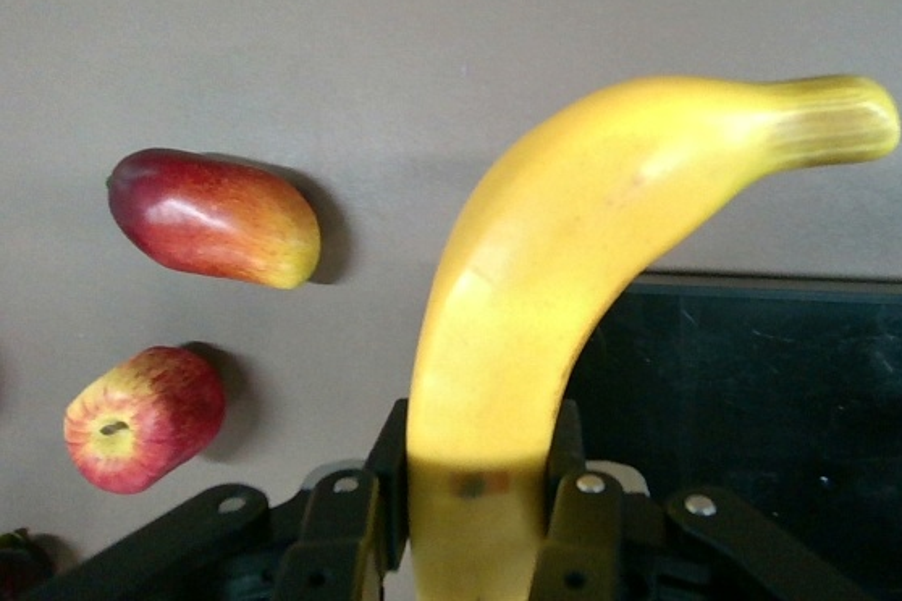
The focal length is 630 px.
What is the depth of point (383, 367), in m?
0.369
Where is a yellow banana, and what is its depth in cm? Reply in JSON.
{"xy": [550, 264], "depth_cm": 12.0}
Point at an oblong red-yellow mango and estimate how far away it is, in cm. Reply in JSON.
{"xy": [215, 217], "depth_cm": 31.9}
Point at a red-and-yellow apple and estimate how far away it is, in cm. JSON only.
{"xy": [144, 416], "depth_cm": 32.2}
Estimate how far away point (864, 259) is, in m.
0.332
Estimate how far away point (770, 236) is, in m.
0.338
